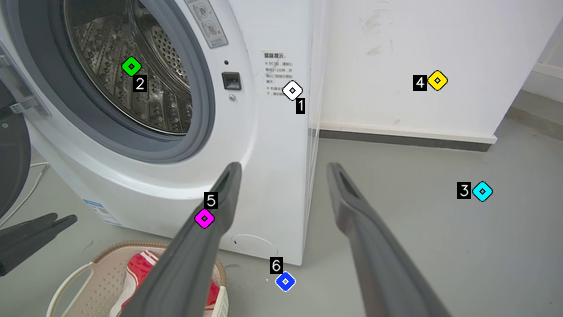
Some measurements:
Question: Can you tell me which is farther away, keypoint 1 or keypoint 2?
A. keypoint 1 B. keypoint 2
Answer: B

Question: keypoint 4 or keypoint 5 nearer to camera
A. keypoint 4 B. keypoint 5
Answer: B

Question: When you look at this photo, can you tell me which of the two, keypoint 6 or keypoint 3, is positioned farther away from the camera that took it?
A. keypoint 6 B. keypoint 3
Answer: B

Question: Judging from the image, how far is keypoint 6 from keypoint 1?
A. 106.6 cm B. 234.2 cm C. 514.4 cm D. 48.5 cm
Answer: D

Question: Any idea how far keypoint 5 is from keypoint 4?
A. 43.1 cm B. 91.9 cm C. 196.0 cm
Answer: B

